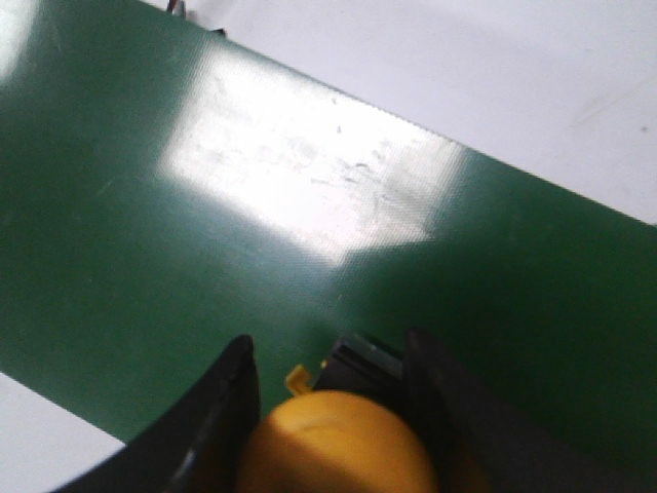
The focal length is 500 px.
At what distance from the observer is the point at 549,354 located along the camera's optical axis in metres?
0.164

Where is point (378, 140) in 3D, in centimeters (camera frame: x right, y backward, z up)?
(1.6, -17.4, 3.3)

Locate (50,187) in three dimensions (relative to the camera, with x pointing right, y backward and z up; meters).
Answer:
(-0.106, -0.192, 0.018)

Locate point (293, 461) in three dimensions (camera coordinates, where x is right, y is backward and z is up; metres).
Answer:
(-0.006, -0.084, -0.037)

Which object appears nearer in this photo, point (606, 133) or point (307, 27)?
point (606, 133)

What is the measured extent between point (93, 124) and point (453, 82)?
160 millimetres

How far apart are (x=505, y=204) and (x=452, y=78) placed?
3.93 inches

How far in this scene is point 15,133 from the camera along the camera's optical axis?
19.5cm

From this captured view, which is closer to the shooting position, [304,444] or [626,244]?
[304,444]

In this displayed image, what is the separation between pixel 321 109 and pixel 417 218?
0.051 metres

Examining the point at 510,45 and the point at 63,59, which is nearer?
the point at 63,59

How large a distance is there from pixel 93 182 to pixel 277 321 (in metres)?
0.087

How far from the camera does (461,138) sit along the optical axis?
0.240 metres

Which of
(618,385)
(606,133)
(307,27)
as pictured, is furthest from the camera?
(307,27)

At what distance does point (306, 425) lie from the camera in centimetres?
8.8

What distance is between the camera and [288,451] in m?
0.085

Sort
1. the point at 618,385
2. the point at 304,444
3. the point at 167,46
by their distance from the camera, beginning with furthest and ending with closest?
the point at 167,46 > the point at 618,385 > the point at 304,444

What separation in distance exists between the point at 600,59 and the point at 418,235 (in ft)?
0.459

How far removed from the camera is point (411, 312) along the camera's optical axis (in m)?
0.170

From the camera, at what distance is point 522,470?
0.064m

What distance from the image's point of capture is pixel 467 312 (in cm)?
16.8

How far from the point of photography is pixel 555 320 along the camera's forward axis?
0.164 meters
